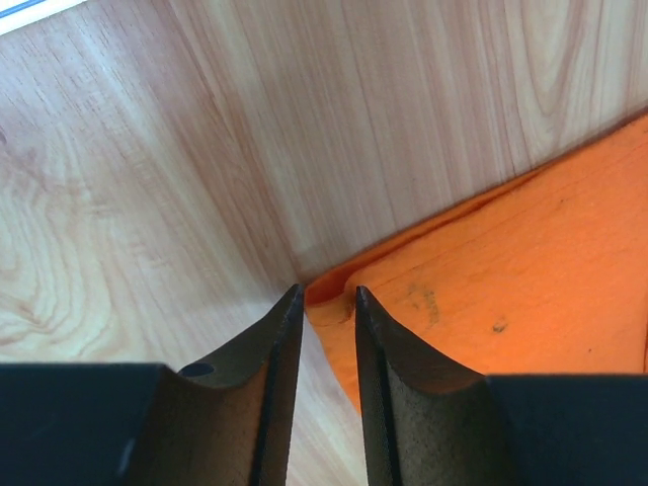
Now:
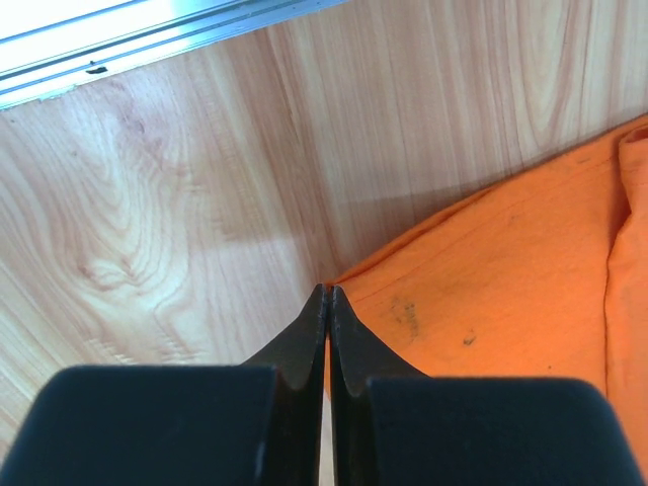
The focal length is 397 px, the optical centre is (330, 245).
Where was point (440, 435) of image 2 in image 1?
on the gripper
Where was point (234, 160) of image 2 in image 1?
[145, 167]
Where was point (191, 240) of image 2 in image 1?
[108, 272]
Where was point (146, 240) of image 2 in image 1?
[46, 279]
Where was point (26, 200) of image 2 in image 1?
out of view
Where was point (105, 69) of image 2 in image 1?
out of view
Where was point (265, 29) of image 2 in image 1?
out of view
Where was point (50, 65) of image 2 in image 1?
out of view
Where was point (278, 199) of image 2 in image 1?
[214, 211]
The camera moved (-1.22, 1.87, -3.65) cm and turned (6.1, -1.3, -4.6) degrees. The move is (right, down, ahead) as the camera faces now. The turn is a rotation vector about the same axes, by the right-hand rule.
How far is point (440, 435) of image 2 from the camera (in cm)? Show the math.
Same point in image 1: it moves with the camera, so can't triangulate
Estimated depth ≈ 3.0 cm
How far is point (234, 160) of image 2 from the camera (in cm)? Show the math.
Same point in image 1: (145, 167)
Lens distortion: small
Corrected for the turn = (145, 167) rotated by (-6.1, 1.3, 4.6) degrees = (164, 197)
Shift in x = 164 − 234 = -70 px
Pixels from centre = 164 − 330 = -166 px
Depth = (focal length × move right − pixels from centre × move ahead) ÷ shift = (397 × (-1.22) − (-166) × (-3.65)) ÷ (-70) = (-484.34 − 605.9) ÷ (-70) = -1090.24 ÷ (-70) = 15.6 cm
